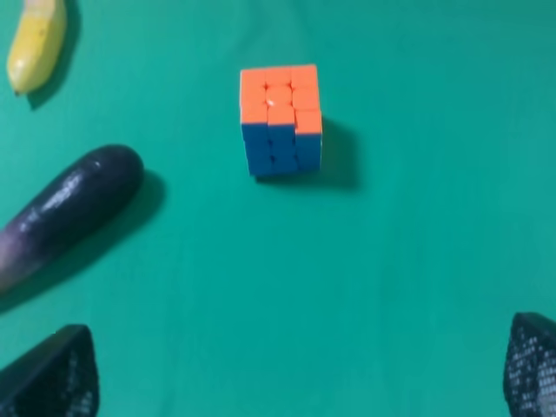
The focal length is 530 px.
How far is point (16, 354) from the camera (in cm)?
36.2
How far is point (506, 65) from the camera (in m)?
0.47
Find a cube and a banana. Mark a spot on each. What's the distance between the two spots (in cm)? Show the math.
Cube: pixel (279, 95), depth ≈ 38.7 cm
Banana: pixel (37, 43), depth ≈ 45.7 cm
Difference in the image plane ≈ 21.5 cm
Depth difference = 45.7 - 38.7 = 7.0 cm
Total distance = sqrt(difference in the image plane^2 + depth difference^2) = sqrt(21.5^2 + 7.0^2) = 22.6 cm
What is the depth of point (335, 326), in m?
0.36
